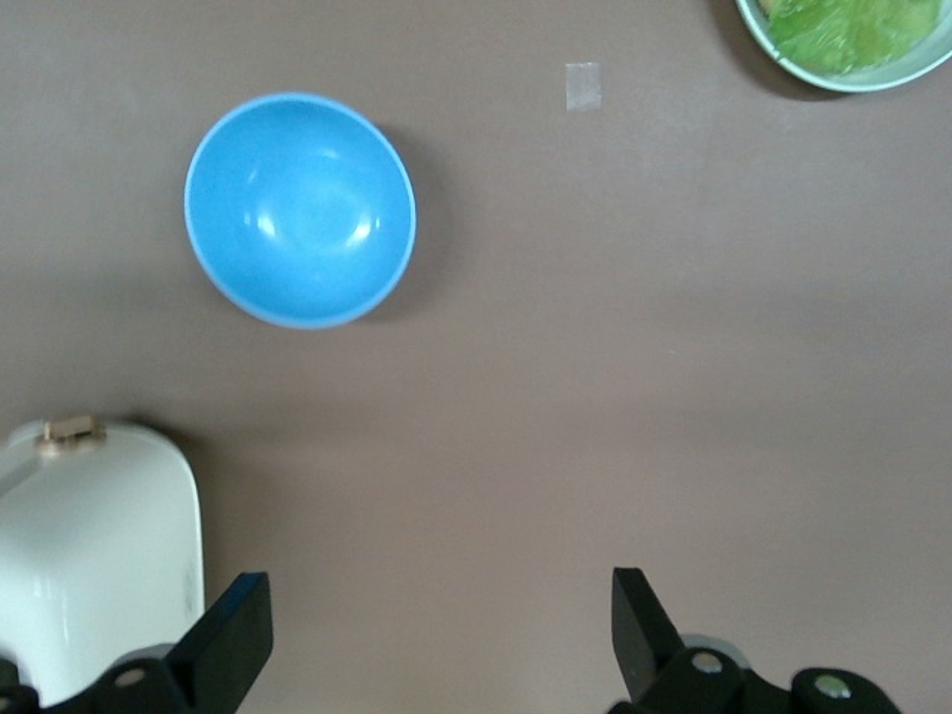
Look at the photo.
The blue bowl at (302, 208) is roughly 134 mm across.
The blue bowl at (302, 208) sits 385 mm from the camera.
